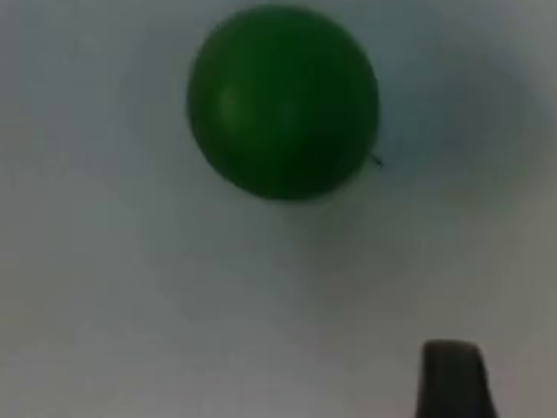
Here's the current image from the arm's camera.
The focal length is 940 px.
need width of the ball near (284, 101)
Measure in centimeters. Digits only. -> 4.4
